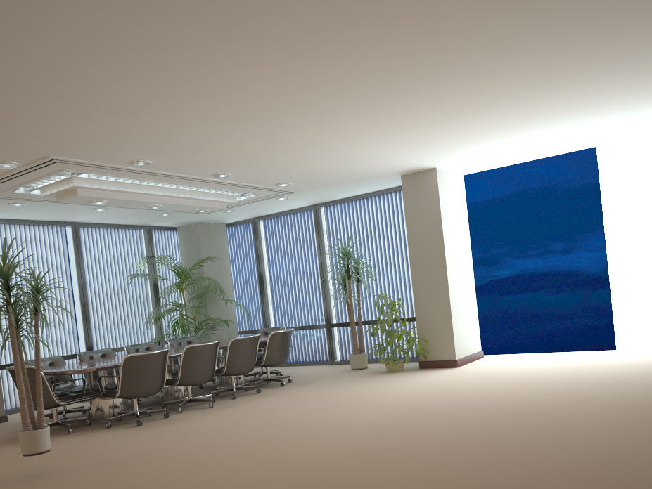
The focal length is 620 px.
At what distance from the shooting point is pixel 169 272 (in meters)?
12.6

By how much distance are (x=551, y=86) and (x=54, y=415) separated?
6.57m

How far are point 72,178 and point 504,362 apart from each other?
6.52 m

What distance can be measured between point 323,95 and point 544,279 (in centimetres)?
3097

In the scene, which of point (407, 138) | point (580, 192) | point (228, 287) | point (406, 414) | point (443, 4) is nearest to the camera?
point (443, 4)

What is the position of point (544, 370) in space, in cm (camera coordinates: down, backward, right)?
(166, -804, 288)

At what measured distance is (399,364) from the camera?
376 inches

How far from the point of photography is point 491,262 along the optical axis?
34.7 meters

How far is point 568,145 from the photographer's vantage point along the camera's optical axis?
29.7 ft

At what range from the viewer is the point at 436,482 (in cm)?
381

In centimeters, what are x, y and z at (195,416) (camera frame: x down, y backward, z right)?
(208, -733, -158)

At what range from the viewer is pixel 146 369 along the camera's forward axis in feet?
23.5

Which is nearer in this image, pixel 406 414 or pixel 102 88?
pixel 102 88

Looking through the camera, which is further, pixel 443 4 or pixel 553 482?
pixel 443 4

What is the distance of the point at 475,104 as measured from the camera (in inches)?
255

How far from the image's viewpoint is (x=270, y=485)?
13.5 ft

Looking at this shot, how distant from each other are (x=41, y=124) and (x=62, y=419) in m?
3.81

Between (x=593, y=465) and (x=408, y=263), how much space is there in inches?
281

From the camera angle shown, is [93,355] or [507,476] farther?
[93,355]

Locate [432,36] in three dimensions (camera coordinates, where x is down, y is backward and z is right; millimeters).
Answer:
(-1489, -4674, 764)

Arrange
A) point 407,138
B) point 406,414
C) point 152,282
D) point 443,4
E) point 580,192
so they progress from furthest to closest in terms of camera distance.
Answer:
point 580,192, point 152,282, point 407,138, point 406,414, point 443,4

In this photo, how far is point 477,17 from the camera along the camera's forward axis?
4442 mm

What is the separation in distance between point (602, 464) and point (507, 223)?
32095 millimetres
